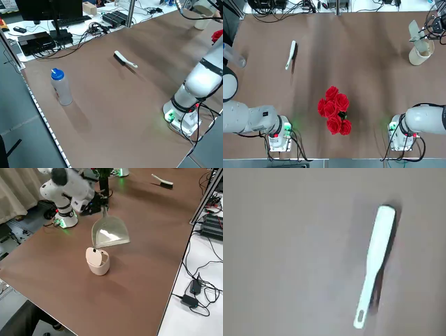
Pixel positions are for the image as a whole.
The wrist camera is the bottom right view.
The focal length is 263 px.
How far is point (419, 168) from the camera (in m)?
0.594
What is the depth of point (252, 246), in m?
0.660
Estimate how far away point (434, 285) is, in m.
0.637
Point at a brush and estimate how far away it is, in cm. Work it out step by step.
Position in the image: (374, 263)
Edges: (357, 328), (388, 206)
Size in pixels = sqrt((388 - 357)^2 + (328 - 206)^2) = 126 px
True size ≈ 27.3 cm
Distance = focal length * true size / size in pixels = 263 * 27.3 / 126 = 57.0 cm
